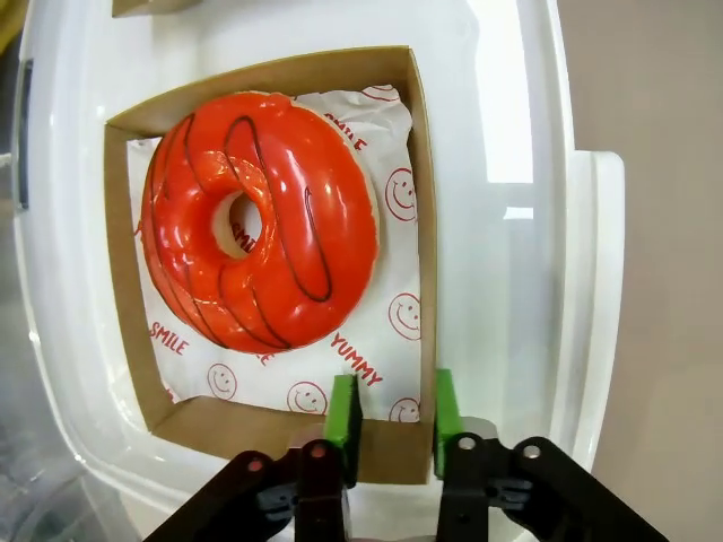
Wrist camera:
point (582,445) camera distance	122 millimetres
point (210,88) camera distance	124 millimetres
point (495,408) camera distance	155 millimetres
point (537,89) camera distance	123 millimetres
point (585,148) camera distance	130 millimetres
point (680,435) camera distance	140 millimetres
